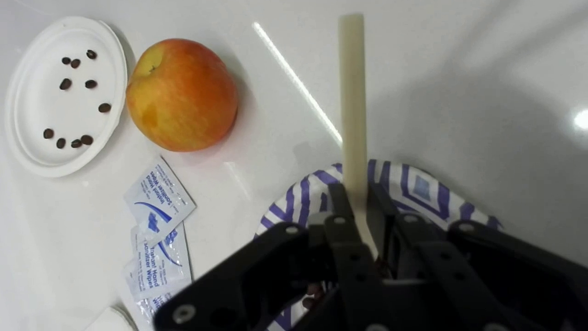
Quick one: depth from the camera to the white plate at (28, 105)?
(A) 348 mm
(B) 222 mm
(A)
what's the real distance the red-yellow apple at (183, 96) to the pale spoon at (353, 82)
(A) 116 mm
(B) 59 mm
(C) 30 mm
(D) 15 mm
(A)
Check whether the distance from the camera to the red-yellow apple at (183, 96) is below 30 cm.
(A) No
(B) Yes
(B)
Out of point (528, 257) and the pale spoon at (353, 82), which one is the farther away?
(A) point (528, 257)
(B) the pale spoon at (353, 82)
(B)
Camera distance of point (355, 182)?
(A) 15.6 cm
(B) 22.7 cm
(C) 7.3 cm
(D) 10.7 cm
(A)
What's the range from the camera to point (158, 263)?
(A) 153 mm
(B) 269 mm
(B)
